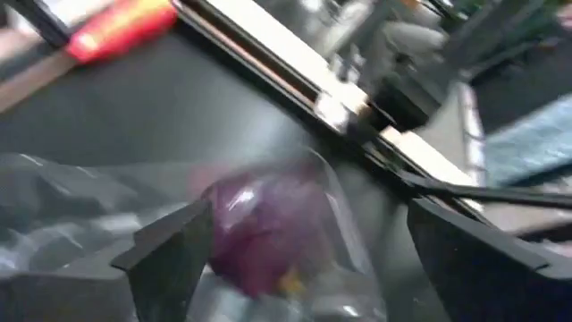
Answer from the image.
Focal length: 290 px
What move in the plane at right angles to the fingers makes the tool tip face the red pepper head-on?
Left 19.1 cm and up 10.0 cm.
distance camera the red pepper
33.9 cm.
